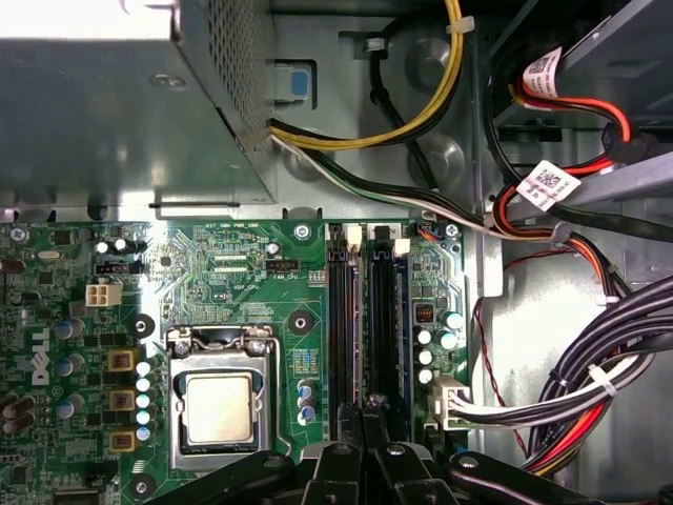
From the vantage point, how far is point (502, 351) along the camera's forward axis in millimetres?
219

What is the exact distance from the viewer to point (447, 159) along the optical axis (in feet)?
0.709

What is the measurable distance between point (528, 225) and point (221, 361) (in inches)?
6.03

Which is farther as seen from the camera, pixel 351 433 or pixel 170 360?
pixel 170 360

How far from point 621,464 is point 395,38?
26.0 cm

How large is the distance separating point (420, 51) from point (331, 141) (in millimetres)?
86

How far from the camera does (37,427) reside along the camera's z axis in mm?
192

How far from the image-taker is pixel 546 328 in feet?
0.730

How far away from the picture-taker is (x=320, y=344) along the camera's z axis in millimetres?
200

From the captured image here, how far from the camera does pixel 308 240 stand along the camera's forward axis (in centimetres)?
20.1

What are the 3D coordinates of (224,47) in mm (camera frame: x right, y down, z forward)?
(-25, -47, 92)

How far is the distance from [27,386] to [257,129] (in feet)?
0.538

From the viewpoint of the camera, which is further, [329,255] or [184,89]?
[329,255]

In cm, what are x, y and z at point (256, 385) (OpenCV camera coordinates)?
(-3.7, 5.9, 19.3)

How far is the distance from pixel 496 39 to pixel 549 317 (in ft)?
0.488

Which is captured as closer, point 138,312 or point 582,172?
point 582,172

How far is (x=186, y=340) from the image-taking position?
194 millimetres

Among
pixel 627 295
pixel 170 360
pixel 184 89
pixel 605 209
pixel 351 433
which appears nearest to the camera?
pixel 184 89

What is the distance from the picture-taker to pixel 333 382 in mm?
196

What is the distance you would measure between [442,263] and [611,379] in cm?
8.4

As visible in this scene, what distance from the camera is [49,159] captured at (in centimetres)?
12.3

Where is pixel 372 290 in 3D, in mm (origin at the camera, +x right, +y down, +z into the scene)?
(18, 15, 195)

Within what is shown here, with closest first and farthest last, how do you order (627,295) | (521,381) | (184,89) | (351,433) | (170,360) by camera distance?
(184,89), (351,433), (627,295), (170,360), (521,381)
